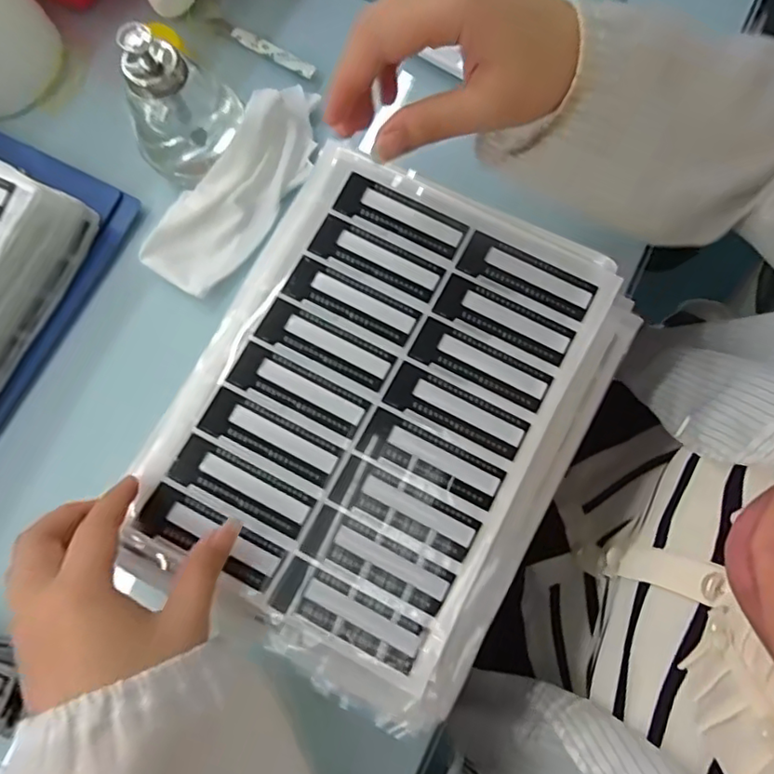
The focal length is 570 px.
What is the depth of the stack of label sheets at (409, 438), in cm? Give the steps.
Edges: (496, 211), (280, 650)
True span ≈ 30.6 cm
Span in the image = √((496 - 280)² + (650 - 211)²) = 489 px
Depth = focal length × true span / span in the image = 570 × 30.6 / 489 = 35.7 cm
